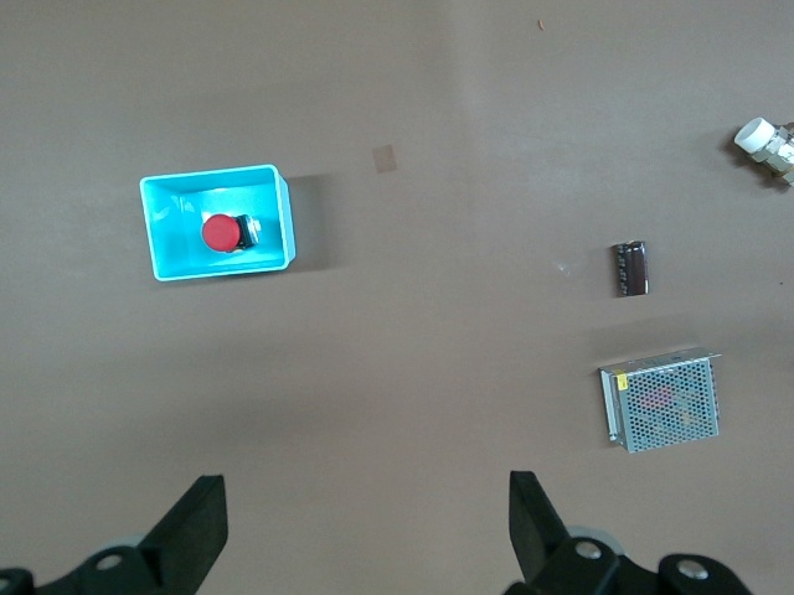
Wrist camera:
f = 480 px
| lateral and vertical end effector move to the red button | 17.5 centimeters left, then 10.3 centimeters up |
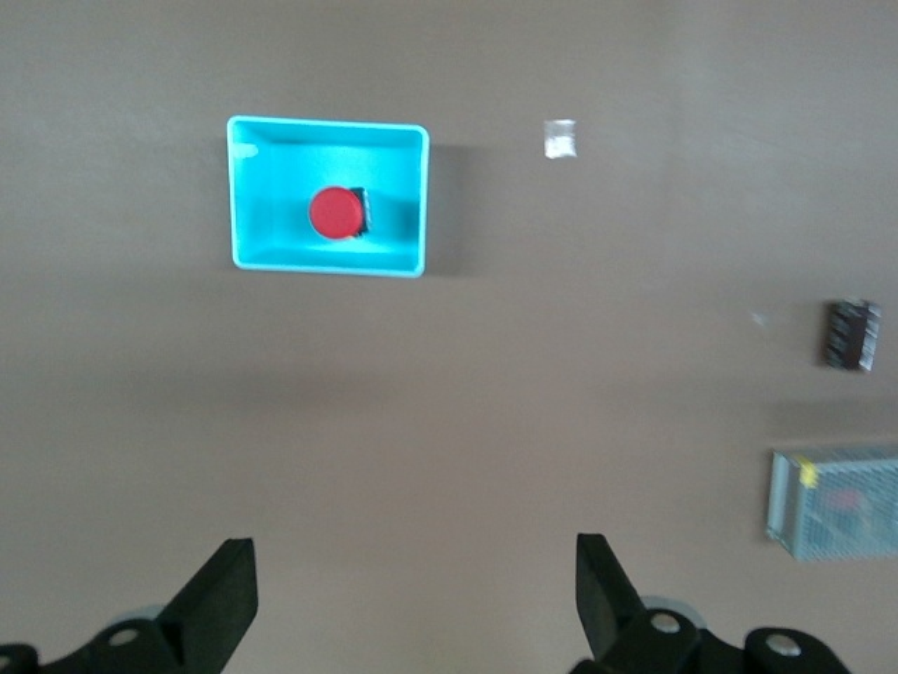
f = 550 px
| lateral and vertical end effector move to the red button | 7.7 centimeters left, then 13.7 centimeters up |
